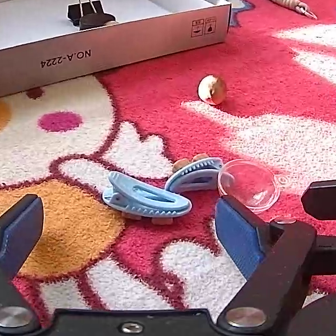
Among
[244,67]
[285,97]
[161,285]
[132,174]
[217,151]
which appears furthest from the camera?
[244,67]

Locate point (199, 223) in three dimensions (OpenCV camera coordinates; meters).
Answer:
(0.015, 0.025, 0.180)

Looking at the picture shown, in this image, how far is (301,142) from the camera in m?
0.233

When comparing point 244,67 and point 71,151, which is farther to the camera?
point 244,67

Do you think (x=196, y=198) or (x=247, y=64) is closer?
(x=196, y=198)

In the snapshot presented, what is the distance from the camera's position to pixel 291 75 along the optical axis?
0.295 metres

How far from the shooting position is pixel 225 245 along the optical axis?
0.140 metres

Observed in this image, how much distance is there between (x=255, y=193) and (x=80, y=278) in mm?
94

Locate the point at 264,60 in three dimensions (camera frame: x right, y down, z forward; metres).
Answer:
(0.080, -0.085, 0.310)

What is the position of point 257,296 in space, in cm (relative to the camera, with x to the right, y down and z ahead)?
(1.7, 2.5, 7.2)

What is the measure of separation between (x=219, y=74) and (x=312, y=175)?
0.117 m

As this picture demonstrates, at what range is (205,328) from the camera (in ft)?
0.209

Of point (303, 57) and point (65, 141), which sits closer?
point (65, 141)

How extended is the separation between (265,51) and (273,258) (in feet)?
0.887

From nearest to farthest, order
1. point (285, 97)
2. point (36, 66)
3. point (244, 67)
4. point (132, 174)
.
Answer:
point (132, 174), point (36, 66), point (285, 97), point (244, 67)

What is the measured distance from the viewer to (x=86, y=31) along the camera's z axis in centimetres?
25.3

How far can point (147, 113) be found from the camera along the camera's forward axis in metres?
0.246

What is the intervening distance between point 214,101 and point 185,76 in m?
0.044

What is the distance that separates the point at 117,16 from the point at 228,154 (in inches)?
8.57

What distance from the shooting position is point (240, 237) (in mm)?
124

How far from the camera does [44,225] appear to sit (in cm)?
17.1

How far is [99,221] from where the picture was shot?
17.7cm
